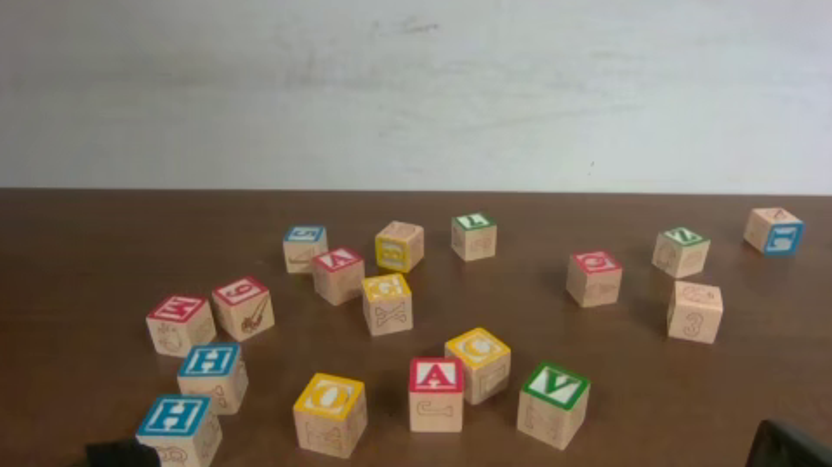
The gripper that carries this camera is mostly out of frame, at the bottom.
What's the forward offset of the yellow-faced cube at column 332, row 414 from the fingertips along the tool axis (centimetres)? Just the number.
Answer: 15.9
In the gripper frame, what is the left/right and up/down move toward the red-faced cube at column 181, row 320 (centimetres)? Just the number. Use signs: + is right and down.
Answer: [-16.6, 12.1]
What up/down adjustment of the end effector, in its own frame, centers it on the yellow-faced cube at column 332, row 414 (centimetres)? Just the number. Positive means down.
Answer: 12.6
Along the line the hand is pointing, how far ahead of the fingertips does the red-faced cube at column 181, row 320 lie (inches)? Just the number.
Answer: 9.6
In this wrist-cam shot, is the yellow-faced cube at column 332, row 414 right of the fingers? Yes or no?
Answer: No.
